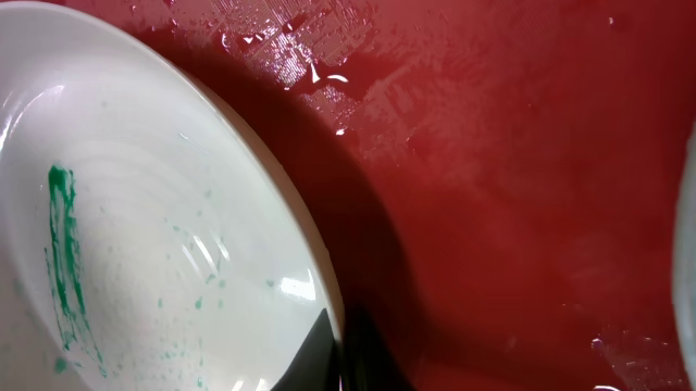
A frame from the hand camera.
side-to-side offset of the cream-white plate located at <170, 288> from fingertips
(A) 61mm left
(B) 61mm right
A
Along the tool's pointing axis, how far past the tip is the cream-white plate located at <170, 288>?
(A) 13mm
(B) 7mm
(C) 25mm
C
